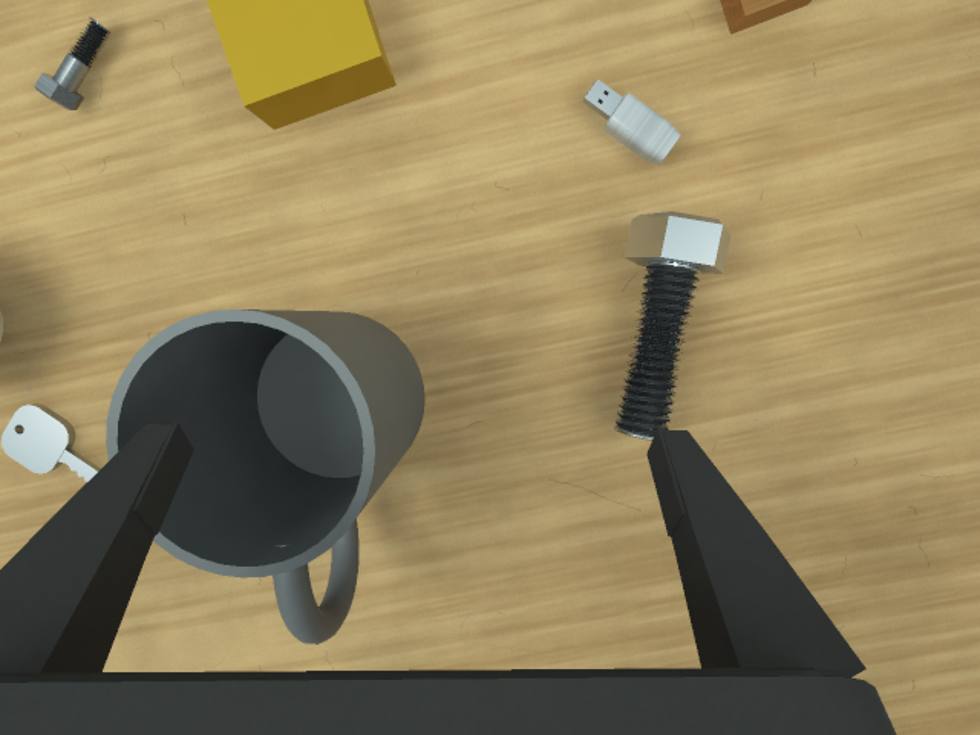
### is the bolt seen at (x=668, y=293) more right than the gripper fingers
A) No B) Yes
B)

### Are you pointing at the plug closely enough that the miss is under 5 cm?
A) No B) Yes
A)

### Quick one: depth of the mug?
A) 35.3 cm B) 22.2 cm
B)

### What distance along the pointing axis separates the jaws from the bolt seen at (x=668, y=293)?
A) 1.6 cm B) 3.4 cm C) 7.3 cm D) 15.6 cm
C)

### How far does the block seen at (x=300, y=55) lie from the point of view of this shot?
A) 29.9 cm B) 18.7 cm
B)

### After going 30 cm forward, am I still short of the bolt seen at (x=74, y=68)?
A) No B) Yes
A)

